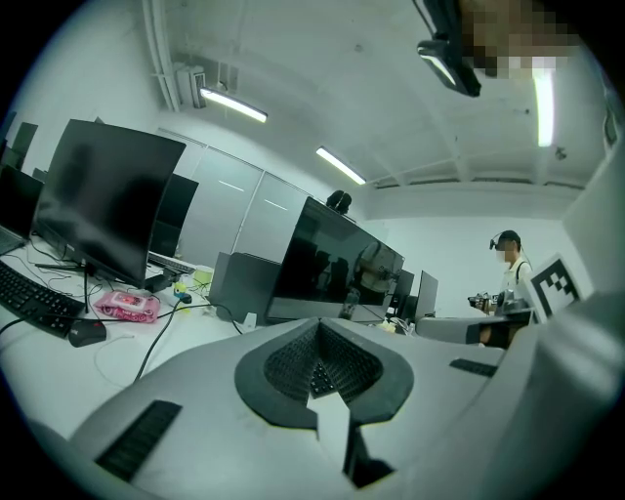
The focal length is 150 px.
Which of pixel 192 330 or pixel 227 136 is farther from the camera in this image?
pixel 227 136

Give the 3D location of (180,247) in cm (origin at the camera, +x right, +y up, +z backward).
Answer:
(-234.4, 1.1, -204.7)

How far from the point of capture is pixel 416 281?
94.46 inches

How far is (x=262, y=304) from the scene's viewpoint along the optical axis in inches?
19.20

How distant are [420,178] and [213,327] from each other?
4291mm

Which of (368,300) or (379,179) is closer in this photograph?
(368,300)

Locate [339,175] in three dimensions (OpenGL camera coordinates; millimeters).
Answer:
(621, 1822, -3425)

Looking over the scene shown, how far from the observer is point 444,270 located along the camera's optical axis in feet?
6.831

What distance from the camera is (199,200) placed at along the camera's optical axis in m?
2.129

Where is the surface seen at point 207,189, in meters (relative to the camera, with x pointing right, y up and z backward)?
(-1.889, 1.032, -2.169)

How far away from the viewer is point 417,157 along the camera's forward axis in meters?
2.320

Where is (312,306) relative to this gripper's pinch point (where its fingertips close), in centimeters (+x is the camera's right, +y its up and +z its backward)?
(-1.5, -12.5, -32.3)

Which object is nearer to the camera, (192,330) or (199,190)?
(192,330)

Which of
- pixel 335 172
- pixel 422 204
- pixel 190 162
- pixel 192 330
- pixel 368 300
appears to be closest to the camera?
pixel 192 330

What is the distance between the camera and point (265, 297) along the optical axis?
0.490m

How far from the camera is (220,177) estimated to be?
7.354 feet

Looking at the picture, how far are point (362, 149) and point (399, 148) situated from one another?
0.782 m

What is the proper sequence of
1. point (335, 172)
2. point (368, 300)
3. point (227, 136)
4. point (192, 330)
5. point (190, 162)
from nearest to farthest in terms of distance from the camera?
point (192, 330) → point (368, 300) → point (190, 162) → point (227, 136) → point (335, 172)

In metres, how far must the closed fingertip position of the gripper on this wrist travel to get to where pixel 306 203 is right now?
0.316

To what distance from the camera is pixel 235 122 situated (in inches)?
85.71

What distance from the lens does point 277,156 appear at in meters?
2.691

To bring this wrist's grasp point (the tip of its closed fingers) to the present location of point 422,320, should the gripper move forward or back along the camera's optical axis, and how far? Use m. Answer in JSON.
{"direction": "forward", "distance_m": 0.038}

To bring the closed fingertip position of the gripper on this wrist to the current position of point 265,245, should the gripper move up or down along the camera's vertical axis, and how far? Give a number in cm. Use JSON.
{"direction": "up", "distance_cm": 10.3}

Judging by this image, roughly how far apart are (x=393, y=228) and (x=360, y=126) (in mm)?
2260

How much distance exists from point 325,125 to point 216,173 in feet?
7.511

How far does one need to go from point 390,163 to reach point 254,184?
2.914m

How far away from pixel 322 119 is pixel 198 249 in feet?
10.955
